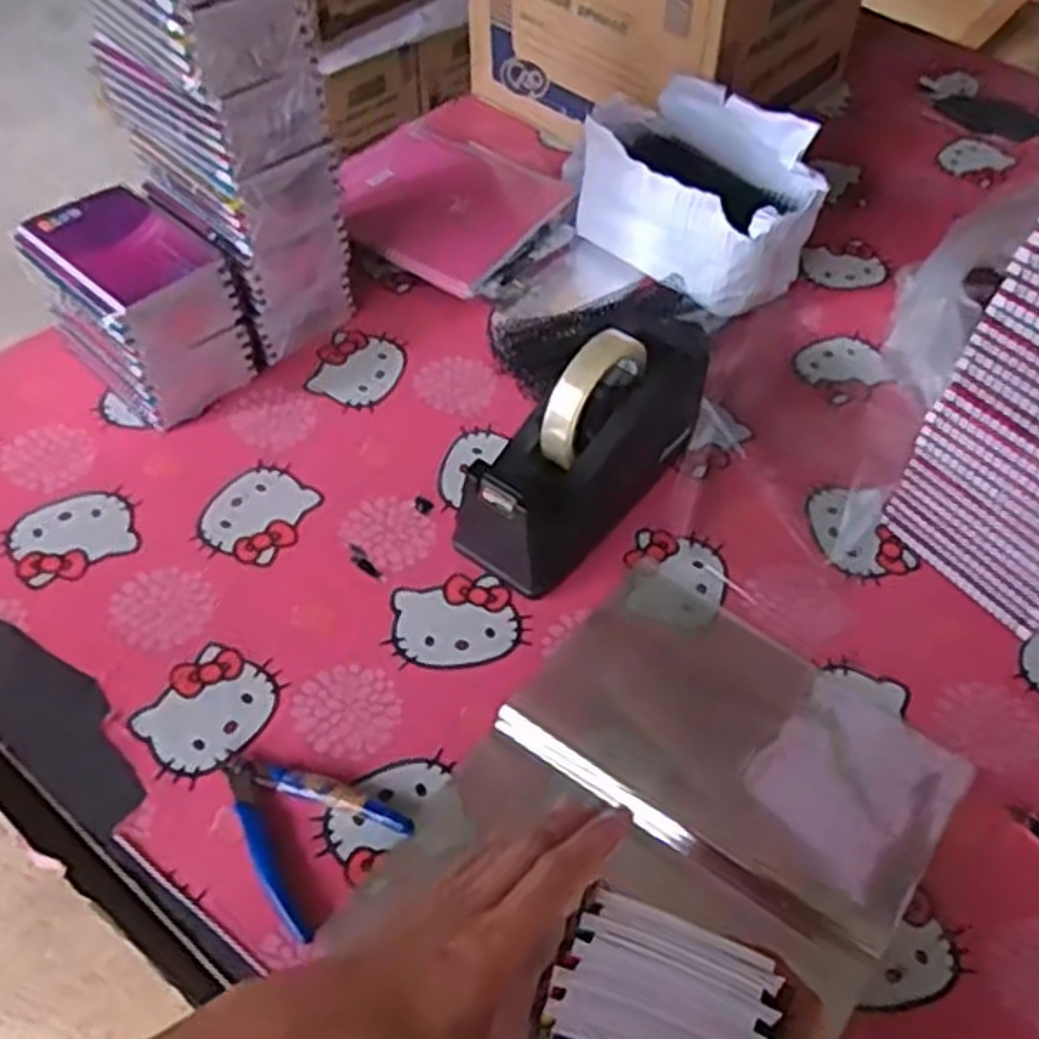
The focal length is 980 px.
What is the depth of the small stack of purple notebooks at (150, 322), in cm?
74.2
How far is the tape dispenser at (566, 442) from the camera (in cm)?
68.0
